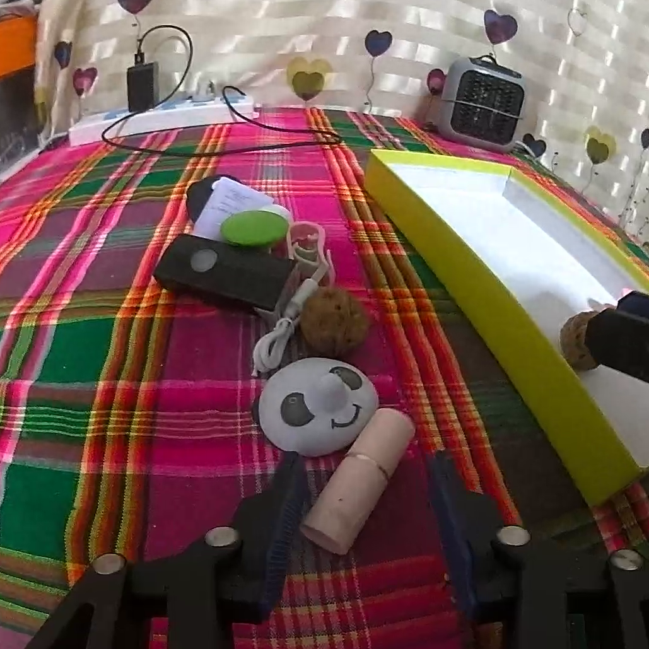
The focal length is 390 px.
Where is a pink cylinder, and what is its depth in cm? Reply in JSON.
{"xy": [359, 482], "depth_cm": 11.4}
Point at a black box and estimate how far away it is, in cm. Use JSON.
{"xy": [219, 272], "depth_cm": 15.9}
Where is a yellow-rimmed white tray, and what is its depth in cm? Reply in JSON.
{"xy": [499, 306], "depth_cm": 16.9}
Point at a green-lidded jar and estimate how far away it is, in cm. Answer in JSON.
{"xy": [252, 226], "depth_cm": 17.4}
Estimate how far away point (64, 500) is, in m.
0.100
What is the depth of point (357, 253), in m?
0.223
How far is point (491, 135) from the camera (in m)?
0.454
